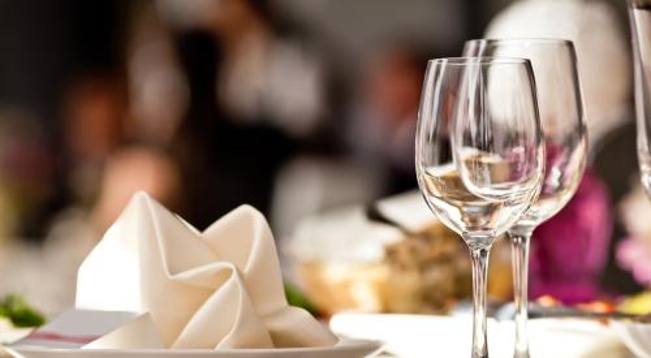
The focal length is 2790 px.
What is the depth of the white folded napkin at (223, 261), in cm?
172.6
